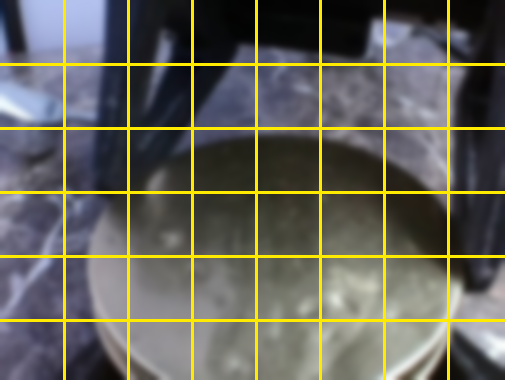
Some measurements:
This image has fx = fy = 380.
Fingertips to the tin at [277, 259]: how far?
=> 3.8 cm
